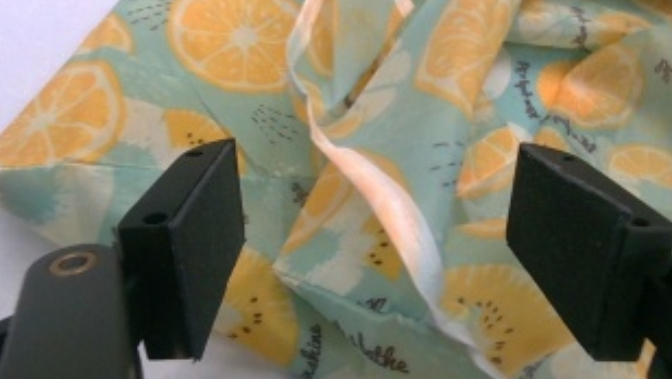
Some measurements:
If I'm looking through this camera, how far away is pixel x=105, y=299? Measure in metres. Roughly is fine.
roughly 0.06 metres
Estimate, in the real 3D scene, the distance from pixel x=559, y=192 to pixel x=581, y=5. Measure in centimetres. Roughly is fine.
roughly 18 centimetres
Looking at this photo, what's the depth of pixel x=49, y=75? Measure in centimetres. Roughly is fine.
roughly 18 centimetres
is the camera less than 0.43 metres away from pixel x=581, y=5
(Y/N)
Y
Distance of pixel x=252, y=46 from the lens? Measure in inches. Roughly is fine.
roughly 7 inches
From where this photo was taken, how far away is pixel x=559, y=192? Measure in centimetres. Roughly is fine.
roughly 9 centimetres
